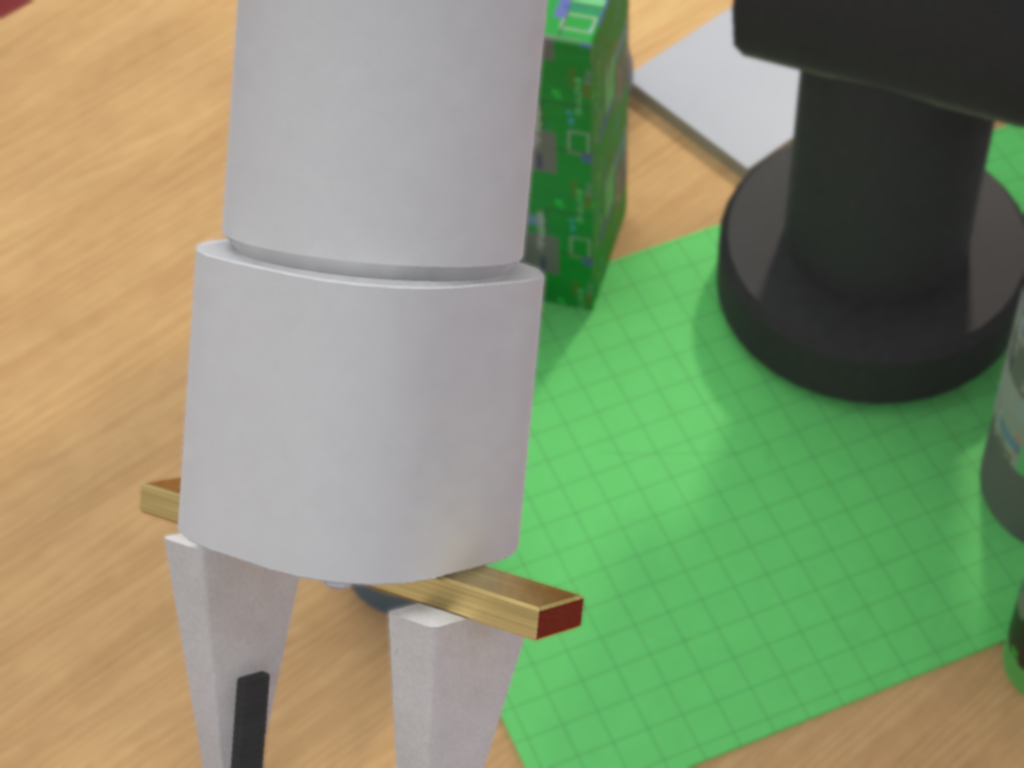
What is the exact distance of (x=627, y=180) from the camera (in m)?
1.000

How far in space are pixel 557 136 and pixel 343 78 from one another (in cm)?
52.1

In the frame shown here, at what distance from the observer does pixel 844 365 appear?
89.0 cm

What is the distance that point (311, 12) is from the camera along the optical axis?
349 mm

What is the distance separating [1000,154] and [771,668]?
11.98 inches

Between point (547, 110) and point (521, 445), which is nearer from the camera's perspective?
point (521, 445)

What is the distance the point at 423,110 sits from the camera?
350 mm

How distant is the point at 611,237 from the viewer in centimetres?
95.7

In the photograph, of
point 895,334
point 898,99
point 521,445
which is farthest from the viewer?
point 895,334

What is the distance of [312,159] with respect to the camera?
1.157ft

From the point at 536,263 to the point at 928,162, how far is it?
0.614 ft

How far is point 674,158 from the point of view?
1.007 meters

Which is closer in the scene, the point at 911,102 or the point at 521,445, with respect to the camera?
the point at 521,445

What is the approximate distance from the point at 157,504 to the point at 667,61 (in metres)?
0.664

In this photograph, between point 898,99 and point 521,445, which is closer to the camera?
point 521,445

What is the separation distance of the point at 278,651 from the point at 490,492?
0.067 metres

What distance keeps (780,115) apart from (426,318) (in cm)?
68.0

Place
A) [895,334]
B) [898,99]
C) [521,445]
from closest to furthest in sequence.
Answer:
1. [521,445]
2. [898,99]
3. [895,334]

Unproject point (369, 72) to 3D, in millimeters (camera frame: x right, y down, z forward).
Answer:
(-23, -51, 348)

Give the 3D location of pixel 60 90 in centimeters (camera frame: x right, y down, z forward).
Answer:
(-22.5, -14.6, 105.0)

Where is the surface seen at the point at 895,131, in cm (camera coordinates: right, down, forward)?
(14.8, -9.8, 81.7)

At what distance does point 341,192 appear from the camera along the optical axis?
35.2cm

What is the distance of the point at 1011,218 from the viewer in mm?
928
